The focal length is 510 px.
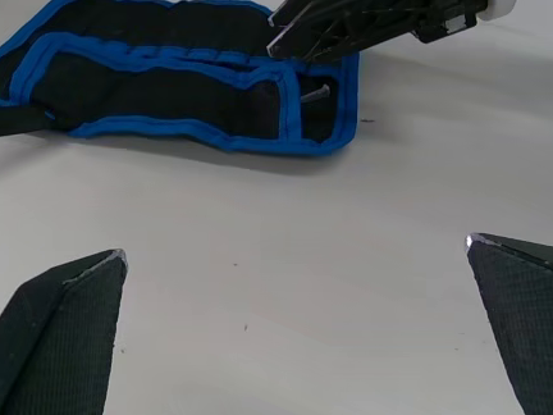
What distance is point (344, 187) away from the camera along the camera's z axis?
23.6cm

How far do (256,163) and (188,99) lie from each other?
0.175ft

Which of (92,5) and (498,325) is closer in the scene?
(498,325)

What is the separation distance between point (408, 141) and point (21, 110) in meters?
0.197

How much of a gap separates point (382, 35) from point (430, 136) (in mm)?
61

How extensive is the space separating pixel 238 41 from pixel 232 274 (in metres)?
0.168

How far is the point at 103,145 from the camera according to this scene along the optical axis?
0.797 feet

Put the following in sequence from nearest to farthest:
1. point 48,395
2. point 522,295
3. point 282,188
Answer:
point 48,395 → point 522,295 → point 282,188

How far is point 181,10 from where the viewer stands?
329 mm

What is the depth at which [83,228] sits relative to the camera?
0.204 meters

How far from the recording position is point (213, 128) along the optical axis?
246mm

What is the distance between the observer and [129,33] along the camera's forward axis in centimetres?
30.8

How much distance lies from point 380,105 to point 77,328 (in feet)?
0.801

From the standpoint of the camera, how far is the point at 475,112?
0.291m

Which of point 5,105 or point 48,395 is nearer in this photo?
point 48,395

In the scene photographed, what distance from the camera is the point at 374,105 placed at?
288mm

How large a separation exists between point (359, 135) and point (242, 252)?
0.336 ft

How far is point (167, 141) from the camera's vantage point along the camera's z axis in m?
0.250

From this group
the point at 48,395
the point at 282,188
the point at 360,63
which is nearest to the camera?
the point at 48,395

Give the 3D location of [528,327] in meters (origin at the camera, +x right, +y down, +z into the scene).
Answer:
(0.041, 0.019, 0.083)

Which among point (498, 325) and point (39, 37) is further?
point (39, 37)

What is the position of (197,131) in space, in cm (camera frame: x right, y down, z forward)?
(-3.9, -3.7, 24.6)

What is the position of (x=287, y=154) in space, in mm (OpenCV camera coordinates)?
(5, -26, 250)
